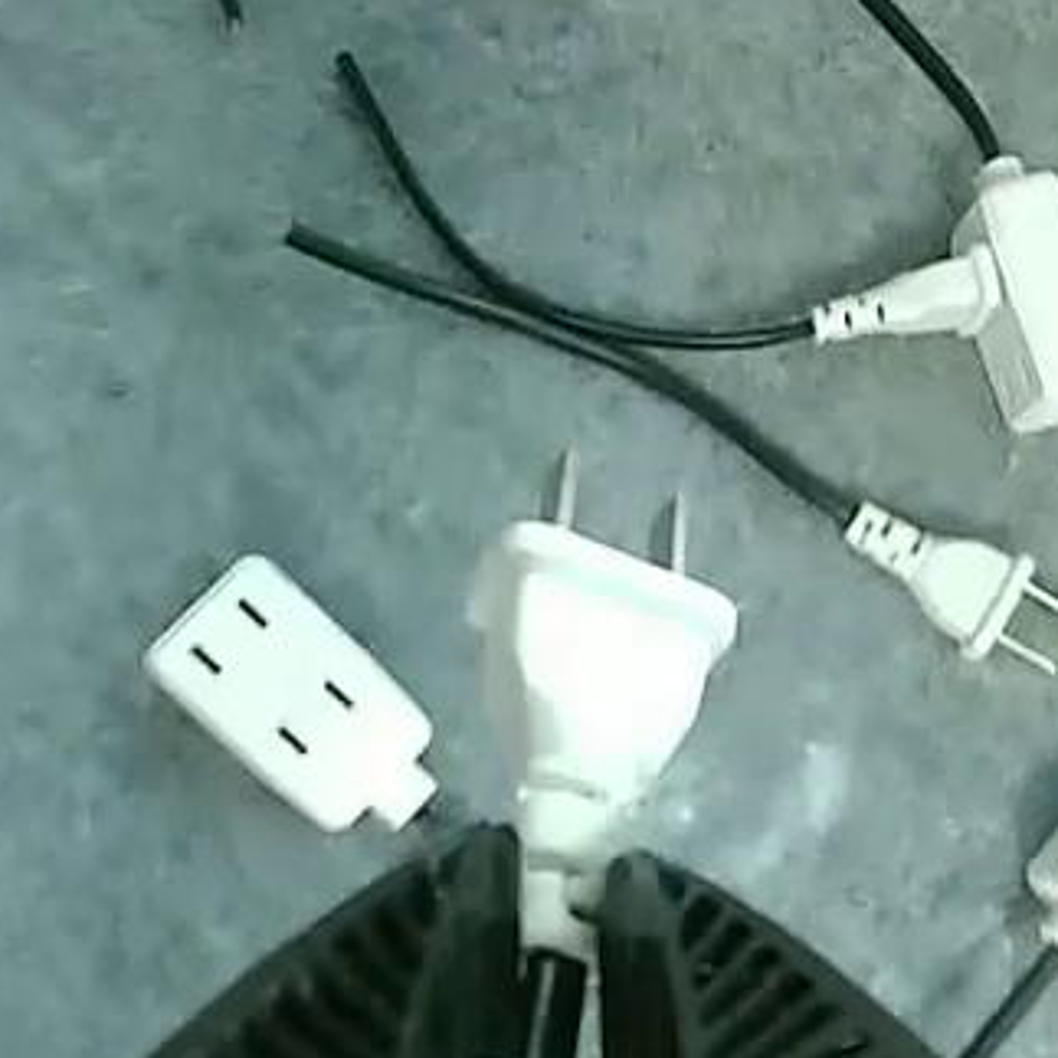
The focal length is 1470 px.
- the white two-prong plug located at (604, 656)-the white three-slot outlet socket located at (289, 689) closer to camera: the white two-prong plug
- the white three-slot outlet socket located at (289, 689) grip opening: 30 mm
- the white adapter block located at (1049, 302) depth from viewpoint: 304 mm
